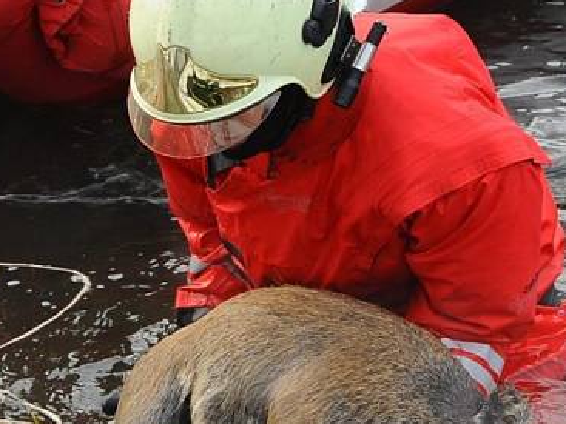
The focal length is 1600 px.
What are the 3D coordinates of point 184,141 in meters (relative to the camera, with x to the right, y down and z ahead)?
(-0.23, -0.16, 3.72)

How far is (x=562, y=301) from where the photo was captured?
4.78 metres

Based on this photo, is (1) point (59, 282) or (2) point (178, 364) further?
(1) point (59, 282)

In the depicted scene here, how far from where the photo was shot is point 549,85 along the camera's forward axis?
6.92 metres

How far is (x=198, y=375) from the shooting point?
381 cm

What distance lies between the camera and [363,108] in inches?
158

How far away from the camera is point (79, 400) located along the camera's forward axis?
465 centimetres

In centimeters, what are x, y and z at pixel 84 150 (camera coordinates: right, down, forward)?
(-79, -25, 638)

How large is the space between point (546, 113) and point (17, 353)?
2695mm

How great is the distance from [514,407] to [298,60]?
1.06 meters

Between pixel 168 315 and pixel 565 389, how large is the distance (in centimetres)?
134

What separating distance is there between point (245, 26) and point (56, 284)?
80.5 inches

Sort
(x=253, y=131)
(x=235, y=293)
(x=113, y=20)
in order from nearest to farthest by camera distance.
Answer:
(x=253, y=131) → (x=235, y=293) → (x=113, y=20)

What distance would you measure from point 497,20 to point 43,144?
2434 millimetres

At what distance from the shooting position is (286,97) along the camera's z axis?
3.80m

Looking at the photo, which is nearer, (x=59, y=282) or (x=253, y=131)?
(x=253, y=131)

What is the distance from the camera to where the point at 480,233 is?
3.96 m

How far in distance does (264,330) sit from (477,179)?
64 centimetres

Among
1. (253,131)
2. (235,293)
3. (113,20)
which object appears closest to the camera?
(253,131)

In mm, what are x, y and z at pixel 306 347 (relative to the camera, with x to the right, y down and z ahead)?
(54, 315, 3711)

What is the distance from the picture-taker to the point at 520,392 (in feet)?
13.9

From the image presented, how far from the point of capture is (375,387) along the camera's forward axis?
3.63 meters

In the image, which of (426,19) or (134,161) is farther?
(134,161)
